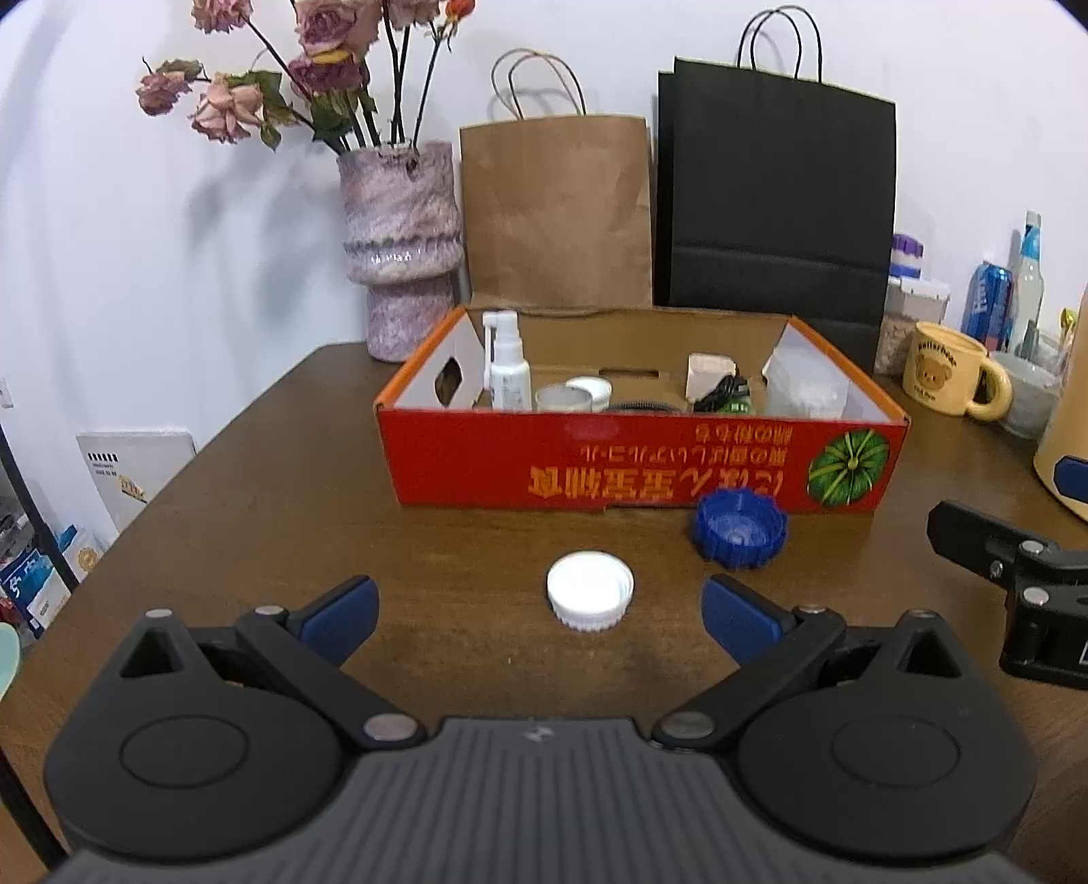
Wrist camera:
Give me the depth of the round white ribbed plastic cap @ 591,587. About 23.7 centimetres
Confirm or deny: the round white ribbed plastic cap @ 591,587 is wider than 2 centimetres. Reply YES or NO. YES
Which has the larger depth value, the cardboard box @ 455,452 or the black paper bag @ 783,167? The black paper bag
